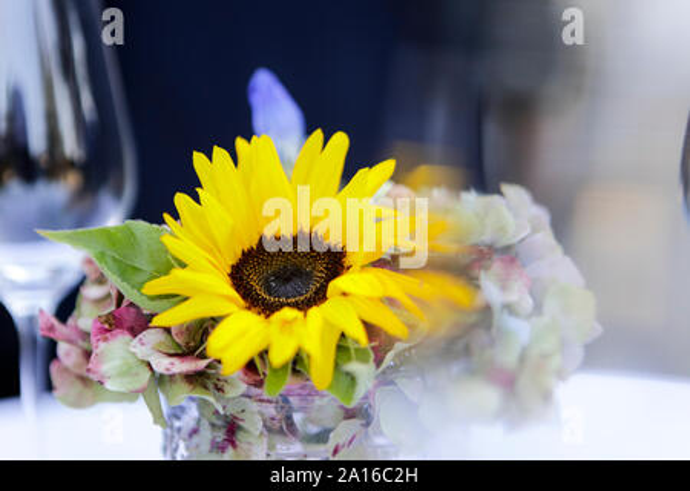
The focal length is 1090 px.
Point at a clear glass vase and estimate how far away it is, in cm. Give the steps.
Location: (273, 428)
Opposite edges: (166, 428), (374, 428)
Size in pixels = 374 - 166 = 208 px
Real size ≈ 9.2 cm
Distance from the camera = focal length * real size / size in pixels = 1090 * 9.2 / 208 = 48.2 cm
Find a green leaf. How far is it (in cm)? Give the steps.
Location: (126, 257)
Opposite edges: (40, 230), (180, 298)
Size in pixels = sqrt((180 - 40)^2 + (298 - 230)^2) = 156 px
Real size ≈ 6.6 cm
Distance from the camera = focal length * real size / size in pixels = 1090 * 6.6 / 156 = 46.1 cm
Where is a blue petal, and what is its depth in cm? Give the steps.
Location: (276, 114)
Opposite edges: (256, 71), (295, 158)
Size in pixels = sqrt((295 - 256)^2 + (158 - 71)^2) = 95 px
Real size ≈ 4.7 cm
Distance from the camera = focal length * real size / size in pixels = 1090 * 4.7 / 95 = 53.9 cm
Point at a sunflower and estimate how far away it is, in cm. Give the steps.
Location: (290, 275)
Opposite edges: (177, 207), (422, 318)
Size in pixels = sqrt((422 - 177)^2 + (318 - 207)^2) = 269 px
Real size ≈ 11.1 cm
Distance from the camera = focal length * real size / size in pixels = 1090 * 11.1 / 269 = 45.0 cm
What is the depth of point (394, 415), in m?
0.466
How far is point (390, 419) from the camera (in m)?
0.466
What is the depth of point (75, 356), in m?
0.522
